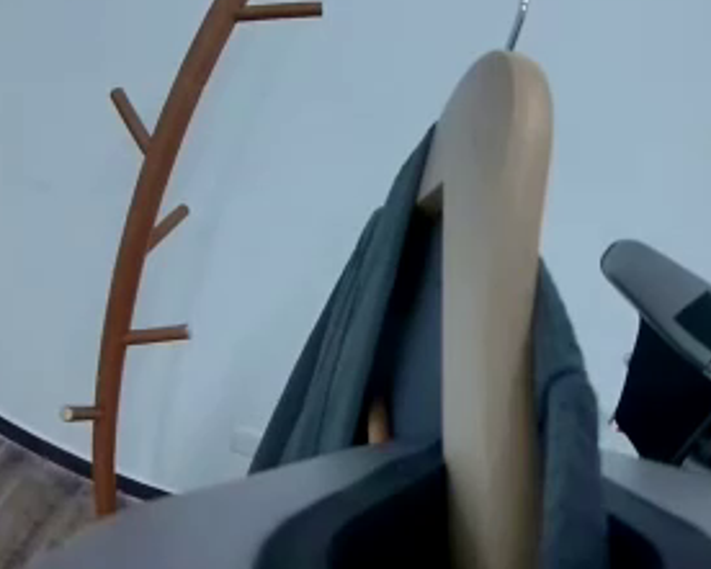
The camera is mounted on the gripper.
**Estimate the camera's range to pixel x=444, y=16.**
Pixel x=444, y=16 is at a depth of 70.8 cm.

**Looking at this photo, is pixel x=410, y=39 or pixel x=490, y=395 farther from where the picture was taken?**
Of pixel x=410, y=39 and pixel x=490, y=395, the more distant from the viewpoint is pixel x=410, y=39.

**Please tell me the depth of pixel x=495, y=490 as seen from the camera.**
From the lens, pixel x=495, y=490 is about 7.7 cm away.

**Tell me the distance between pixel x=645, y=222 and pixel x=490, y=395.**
distance from pixel x=645, y=222 to pixel x=490, y=395 is roughly 104.4 cm

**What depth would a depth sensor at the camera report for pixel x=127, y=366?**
From the lens, pixel x=127, y=366 is about 92.1 cm away.

